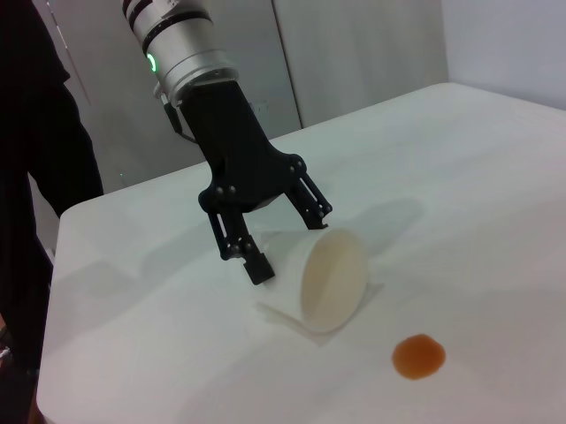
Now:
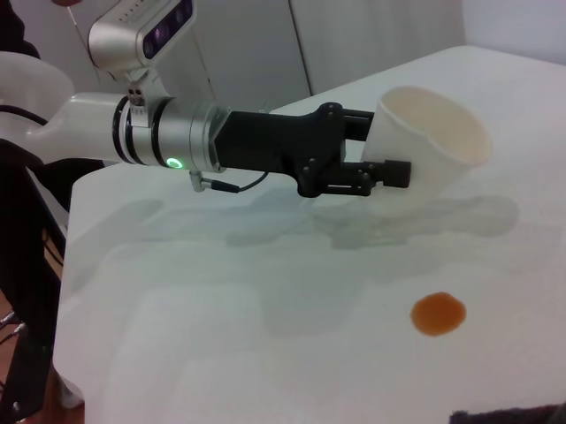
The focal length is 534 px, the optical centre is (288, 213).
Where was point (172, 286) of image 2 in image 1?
[158, 324]
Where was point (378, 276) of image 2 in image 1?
[361, 317]
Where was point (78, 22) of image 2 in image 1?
[68, 45]
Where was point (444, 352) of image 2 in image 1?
[424, 396]
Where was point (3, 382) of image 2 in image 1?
out of view
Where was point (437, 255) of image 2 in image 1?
[419, 296]
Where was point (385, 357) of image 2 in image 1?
[367, 401]
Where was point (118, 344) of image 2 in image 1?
[104, 384]
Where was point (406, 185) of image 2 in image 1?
moved
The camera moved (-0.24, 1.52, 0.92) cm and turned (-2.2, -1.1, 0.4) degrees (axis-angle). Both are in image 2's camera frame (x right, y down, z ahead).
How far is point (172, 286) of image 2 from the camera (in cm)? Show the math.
Same point in image 1: (158, 324)
Lens distortion: small
With the camera's turn undone = (158, 324) rotated by (2.2, 1.1, -0.4) degrees = (170, 303)
Parallax in y = 303 − 286 = 17 px
Pixels from centre = 303 − 213 = 90 px
Depth = (focal length × move down − pixels from centre × move ahead) ÷ parallax = (534 × 1.52 − 90 × 0.92) ÷ 17 = (811.68 − 82.8) ÷ 17 = 728.88 ÷ 17 = 42.9 cm
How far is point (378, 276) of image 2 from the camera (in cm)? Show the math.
Same point in image 1: (361, 317)
Lens distortion: small
With the camera's turn undone = (361, 317) rotated by (2.2, 1.1, -0.4) degrees = (372, 296)
Parallax in y = 296 − 276 = 20 px
Pixels from centre = 296 − 213 = 83 px
Depth = (focal length × move down − pixels from centre × move ahead) ÷ parallax = (534 × 1.52 − 83 × 0.92) ÷ 20 = (811.68 − 76.36) ÷ 20 = 735.32 ÷ 20 = 36.8 cm
